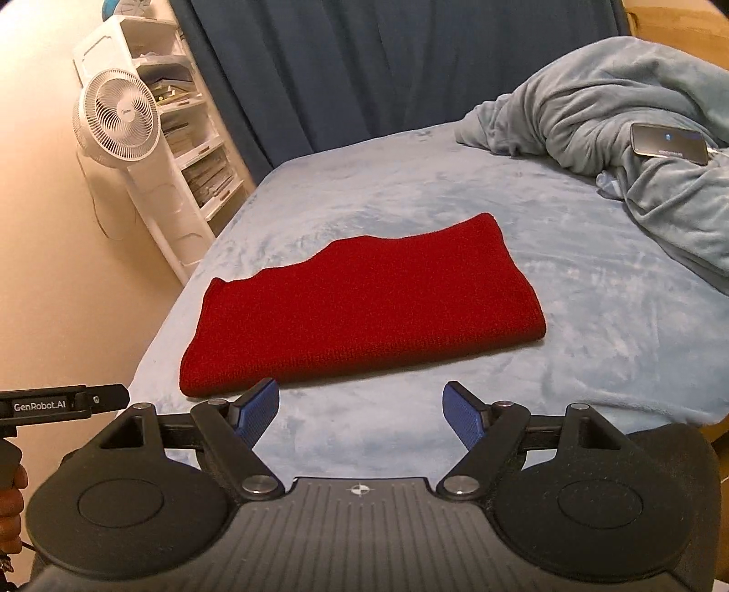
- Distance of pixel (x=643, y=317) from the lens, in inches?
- Somewhere near 12.9 inches.
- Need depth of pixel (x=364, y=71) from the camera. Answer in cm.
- Its depth is about 121.1 centimeters.
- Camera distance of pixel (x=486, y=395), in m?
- Looks like 0.335 meters.
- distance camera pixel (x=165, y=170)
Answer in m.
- The depth is 1.007 meters.
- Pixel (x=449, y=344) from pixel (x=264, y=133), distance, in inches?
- approx 55.4 inches
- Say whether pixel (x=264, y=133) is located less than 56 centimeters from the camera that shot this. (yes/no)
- no
